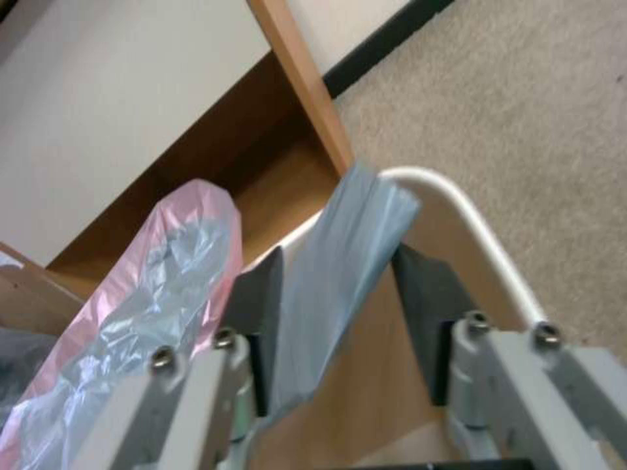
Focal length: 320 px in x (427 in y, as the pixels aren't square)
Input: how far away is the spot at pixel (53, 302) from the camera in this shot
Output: Depth: 85 cm.
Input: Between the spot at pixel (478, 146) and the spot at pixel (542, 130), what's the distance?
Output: Estimated: 9 cm.
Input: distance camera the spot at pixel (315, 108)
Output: About 39 cm from the camera.
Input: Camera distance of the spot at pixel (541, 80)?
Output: About 52 cm.
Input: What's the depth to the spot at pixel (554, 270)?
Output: About 39 cm.
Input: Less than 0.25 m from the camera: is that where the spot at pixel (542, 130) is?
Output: No
